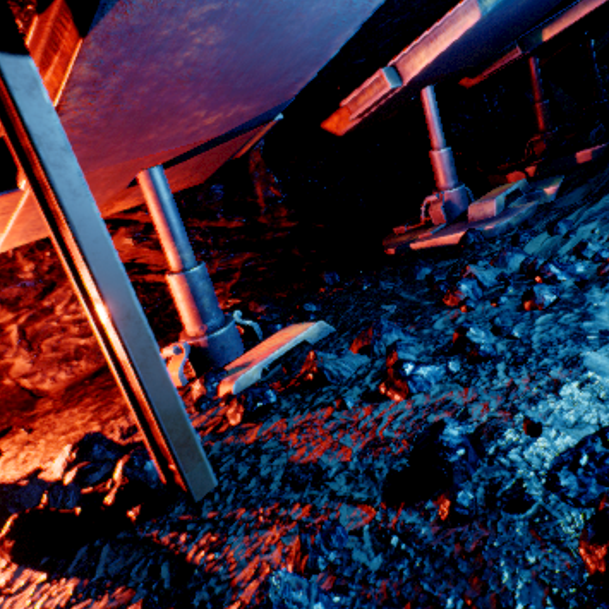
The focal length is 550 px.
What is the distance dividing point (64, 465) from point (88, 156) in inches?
61.7

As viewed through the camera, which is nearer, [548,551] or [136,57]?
[548,551]

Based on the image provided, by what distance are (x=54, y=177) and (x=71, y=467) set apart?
5.52 ft

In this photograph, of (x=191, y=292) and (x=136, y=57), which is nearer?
(x=136, y=57)

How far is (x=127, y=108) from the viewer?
2635 millimetres

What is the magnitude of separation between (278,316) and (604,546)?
11.8 feet

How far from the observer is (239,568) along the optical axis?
6.48 ft

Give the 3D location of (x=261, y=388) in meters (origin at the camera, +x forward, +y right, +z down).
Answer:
(3.01, -0.19, 0.41)

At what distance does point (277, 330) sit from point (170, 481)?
1935mm

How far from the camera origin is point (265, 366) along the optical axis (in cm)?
348

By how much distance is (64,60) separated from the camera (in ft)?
6.93

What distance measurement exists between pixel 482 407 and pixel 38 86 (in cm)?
202

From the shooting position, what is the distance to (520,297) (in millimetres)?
3207

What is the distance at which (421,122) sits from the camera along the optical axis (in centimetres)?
931

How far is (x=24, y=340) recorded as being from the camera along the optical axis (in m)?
5.57

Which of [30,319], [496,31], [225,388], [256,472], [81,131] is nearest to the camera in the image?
[256,472]

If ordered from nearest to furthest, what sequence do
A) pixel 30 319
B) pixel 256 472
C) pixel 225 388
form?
pixel 256 472, pixel 225 388, pixel 30 319

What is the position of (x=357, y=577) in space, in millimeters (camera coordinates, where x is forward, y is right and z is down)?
(1686, 170, 761)

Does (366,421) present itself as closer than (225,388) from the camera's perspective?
Yes

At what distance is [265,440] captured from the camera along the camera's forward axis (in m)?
2.68

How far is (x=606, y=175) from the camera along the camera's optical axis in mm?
5578

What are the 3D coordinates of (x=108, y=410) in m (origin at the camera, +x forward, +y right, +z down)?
(4.20, -1.29, 0.69)

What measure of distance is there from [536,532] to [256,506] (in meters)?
1.06
